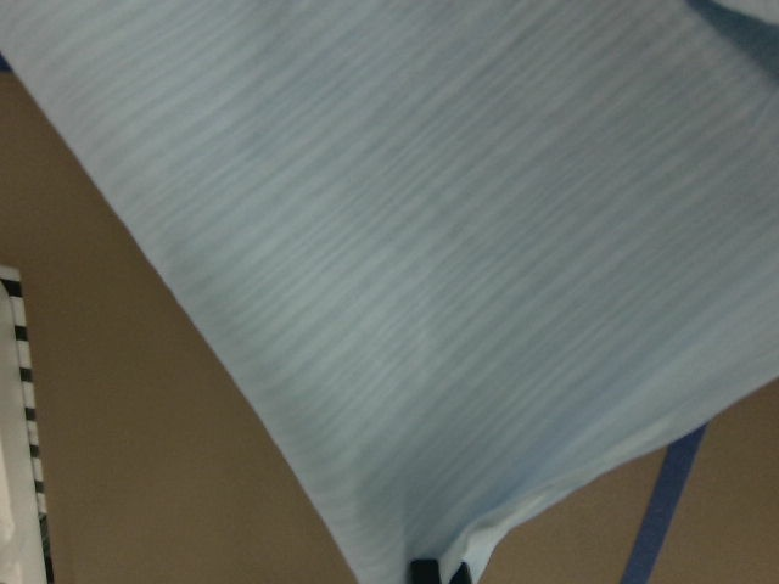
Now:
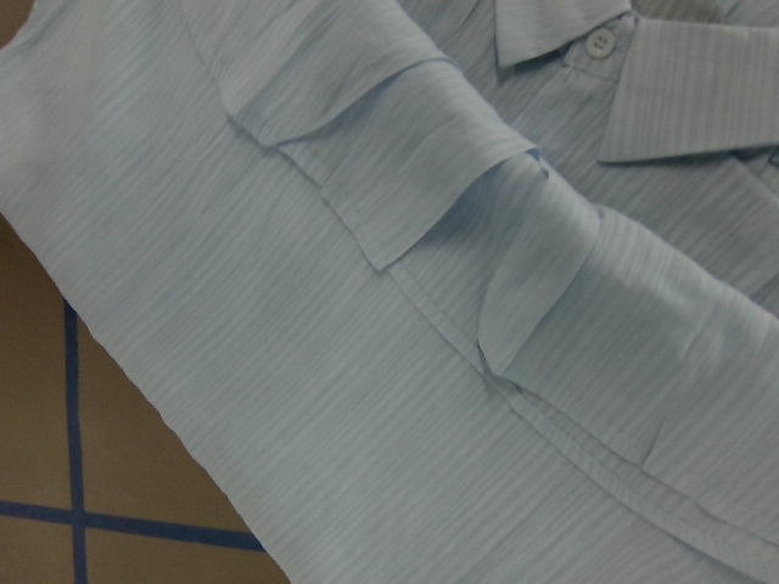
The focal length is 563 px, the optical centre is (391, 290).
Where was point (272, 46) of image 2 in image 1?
out of view
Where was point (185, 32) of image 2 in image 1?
out of view
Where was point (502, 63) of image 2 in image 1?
out of view
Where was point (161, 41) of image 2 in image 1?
out of view
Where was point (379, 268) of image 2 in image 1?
out of view
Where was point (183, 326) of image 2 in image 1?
out of view
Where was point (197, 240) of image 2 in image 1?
out of view
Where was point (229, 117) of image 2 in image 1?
out of view
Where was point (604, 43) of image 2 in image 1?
out of view
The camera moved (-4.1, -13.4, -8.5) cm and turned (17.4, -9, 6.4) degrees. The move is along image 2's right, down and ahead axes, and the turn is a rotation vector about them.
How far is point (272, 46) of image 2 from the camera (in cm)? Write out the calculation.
Match in image 1: out of view, so can't triangulate
Estimated depth: about 29.7 cm
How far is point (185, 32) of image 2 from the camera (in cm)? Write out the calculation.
Match in image 1: out of view, so can't triangulate
Estimated depth: about 31.5 cm
